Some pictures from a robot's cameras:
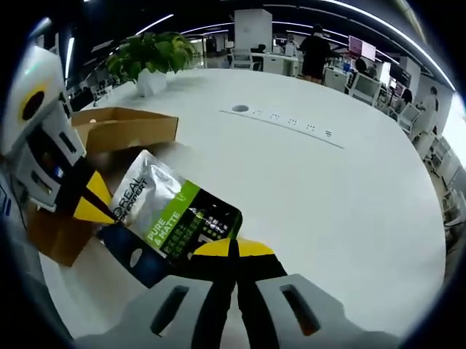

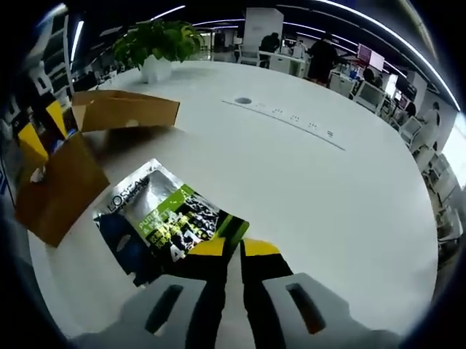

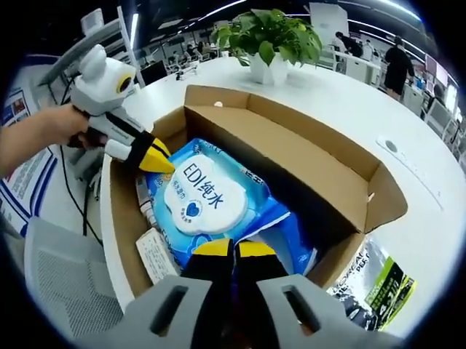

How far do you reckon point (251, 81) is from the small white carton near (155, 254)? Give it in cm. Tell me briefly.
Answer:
62.1 cm
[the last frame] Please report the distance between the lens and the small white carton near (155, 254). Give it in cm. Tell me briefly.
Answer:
About 10.8 cm from the camera.
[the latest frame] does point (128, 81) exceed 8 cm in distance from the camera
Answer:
Yes
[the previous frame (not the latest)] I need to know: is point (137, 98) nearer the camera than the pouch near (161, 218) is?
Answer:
No
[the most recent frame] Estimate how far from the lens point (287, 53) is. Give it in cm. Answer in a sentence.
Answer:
Point (287, 53) sits about 33.2 cm away.
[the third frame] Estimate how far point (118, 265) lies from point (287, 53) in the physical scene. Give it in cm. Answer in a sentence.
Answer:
It's about 62.6 cm.
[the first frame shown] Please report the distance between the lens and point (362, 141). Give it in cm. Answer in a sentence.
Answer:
Its depth is about 26.4 cm.
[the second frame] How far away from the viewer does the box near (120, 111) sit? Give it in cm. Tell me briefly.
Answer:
About 13.2 cm from the camera.
